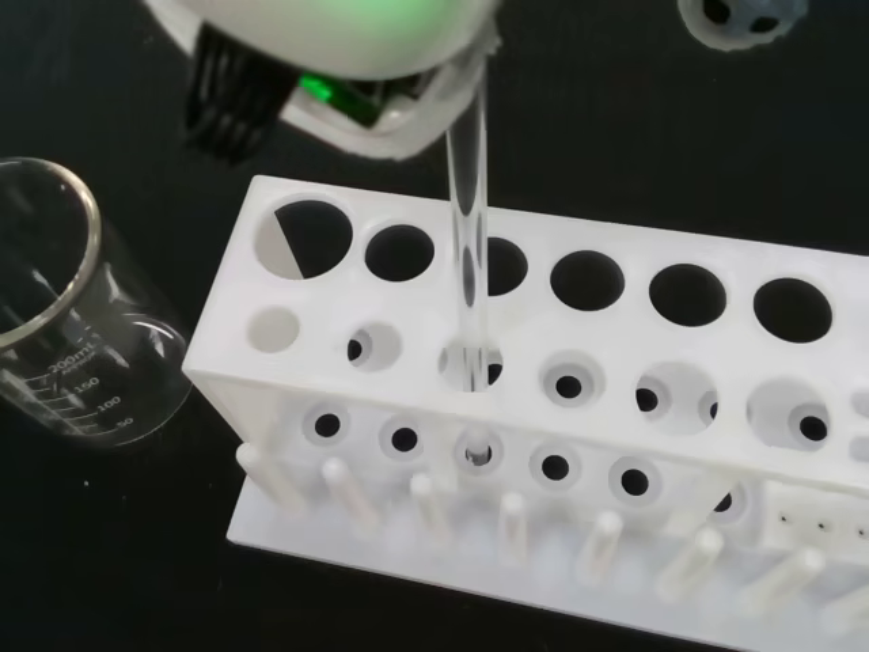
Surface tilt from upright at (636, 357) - 89°
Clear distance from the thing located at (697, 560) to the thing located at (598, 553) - 1.7cm
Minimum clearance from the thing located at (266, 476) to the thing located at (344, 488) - 1.8cm
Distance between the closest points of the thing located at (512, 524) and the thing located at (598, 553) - 1.7cm
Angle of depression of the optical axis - 63°
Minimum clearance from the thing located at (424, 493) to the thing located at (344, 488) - 1.9cm
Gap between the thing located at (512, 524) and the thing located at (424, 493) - 1.7cm
